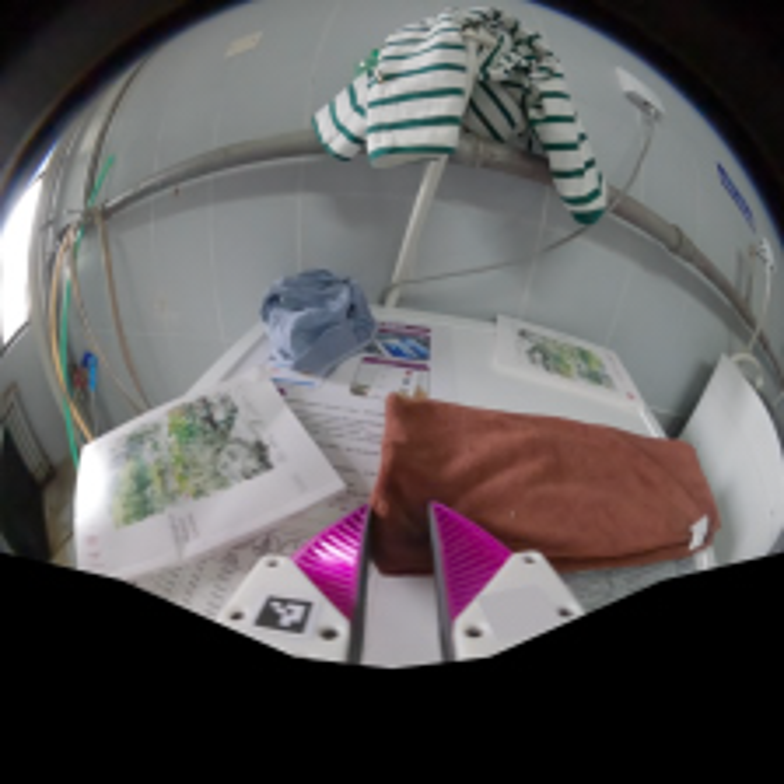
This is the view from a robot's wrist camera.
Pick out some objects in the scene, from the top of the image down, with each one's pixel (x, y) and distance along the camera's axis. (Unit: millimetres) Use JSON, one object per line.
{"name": "grey pipe", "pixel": [474, 152], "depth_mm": 285}
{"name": "blue cap", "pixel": [316, 320], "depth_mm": 341}
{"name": "white book", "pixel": [526, 351], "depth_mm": 396}
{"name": "white book", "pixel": [190, 477], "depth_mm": 184}
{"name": "brown folded towel", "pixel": [579, 495], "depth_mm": 194}

